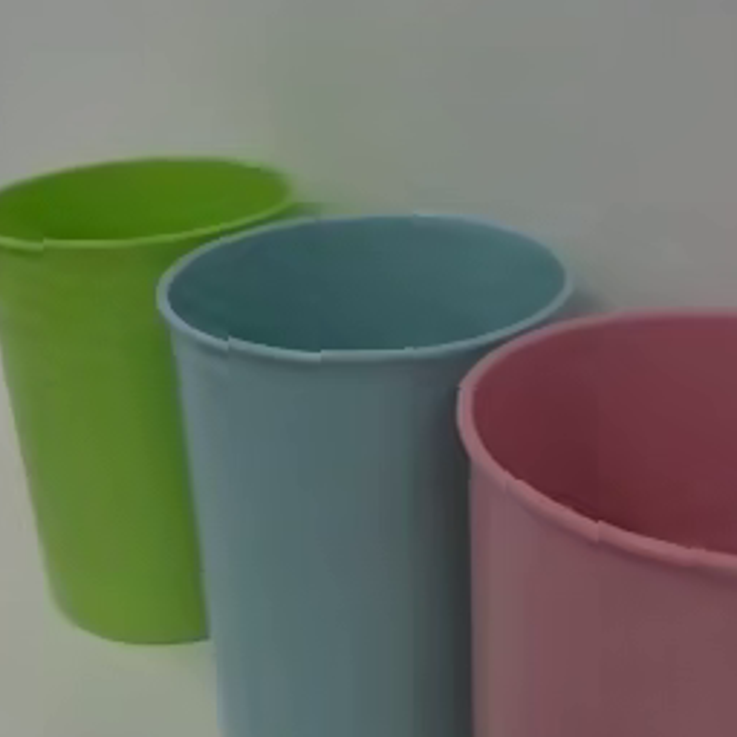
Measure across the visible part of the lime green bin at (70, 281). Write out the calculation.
Real size ≈ 24.7 cm
Edges: (52, 592), (144, 160)
Size in the image = √((144 - 52)² + (592 - 160)²) = 442 px
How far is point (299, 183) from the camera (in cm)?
62.4
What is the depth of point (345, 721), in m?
0.450
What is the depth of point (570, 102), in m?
0.469
